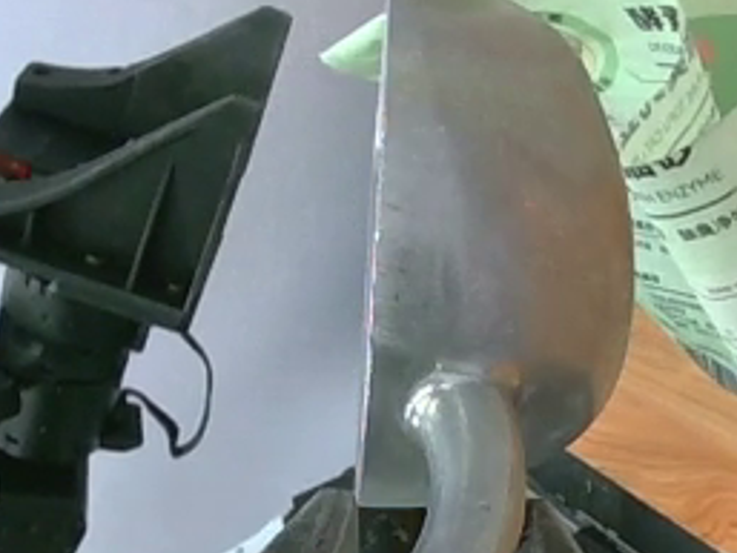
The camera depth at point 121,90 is 48.3 centimetres.
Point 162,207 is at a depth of 40.5 centimetres.
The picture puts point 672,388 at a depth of 59.1 centimetres.
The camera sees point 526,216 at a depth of 15.2 centimetres.
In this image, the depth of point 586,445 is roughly 66.3 centimetres.
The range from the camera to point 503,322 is 14.9 centimetres.
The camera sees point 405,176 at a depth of 14.8 centimetres.
